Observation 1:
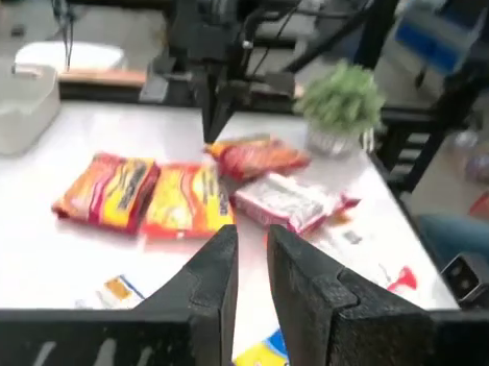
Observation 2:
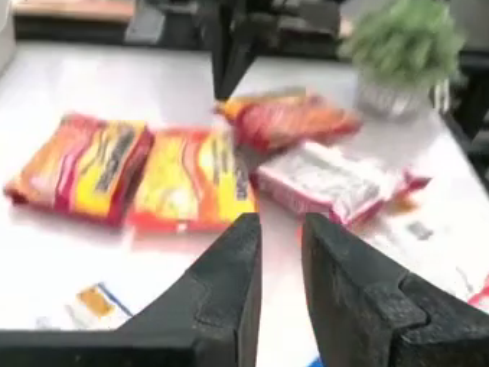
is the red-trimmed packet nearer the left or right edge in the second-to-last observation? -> left
